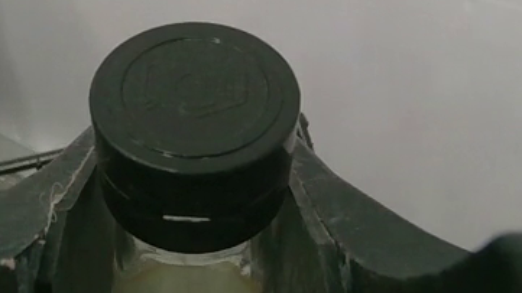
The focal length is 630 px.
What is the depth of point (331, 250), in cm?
7.4
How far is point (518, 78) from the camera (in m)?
0.231
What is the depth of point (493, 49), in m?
0.229
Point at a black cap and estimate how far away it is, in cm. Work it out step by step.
Pixel: (194, 107)
Endpoints: (195, 22), (195, 254)
Span in pixels = 254 − 22 = 232 px
Actual span ≈ 3.6 cm
Distance = focal length × actual span / span in pixels = 630 × 3.6 / 232 = 9.8 cm
